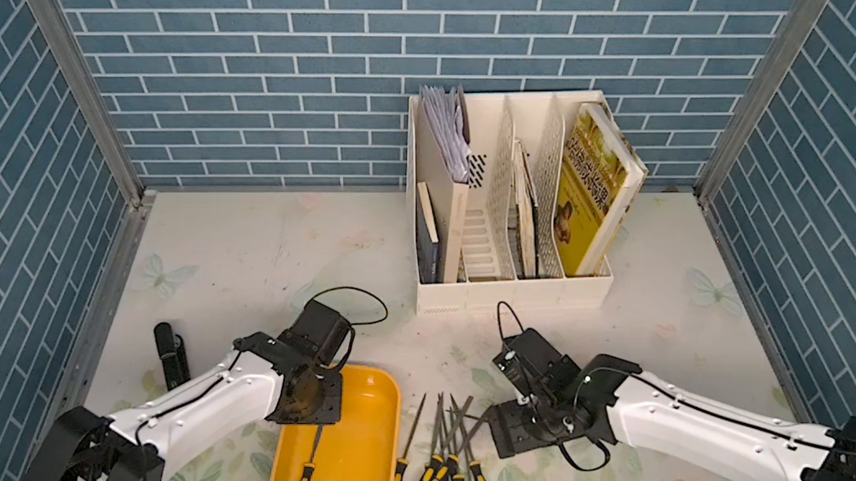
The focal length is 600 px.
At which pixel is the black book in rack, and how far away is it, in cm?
(430, 254), 93.3 cm
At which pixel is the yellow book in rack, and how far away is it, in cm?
(602, 177), 94.1 cm
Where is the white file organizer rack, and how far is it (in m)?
(516, 207), 0.934 m
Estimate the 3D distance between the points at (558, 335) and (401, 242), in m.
0.336
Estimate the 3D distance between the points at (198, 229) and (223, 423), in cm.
69.0
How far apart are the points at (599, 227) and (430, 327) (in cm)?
32.3
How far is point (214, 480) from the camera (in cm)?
86.4
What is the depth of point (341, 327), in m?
0.741
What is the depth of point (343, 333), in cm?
74.8
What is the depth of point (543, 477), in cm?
87.1
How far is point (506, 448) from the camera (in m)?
0.783
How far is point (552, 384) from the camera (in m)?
0.669
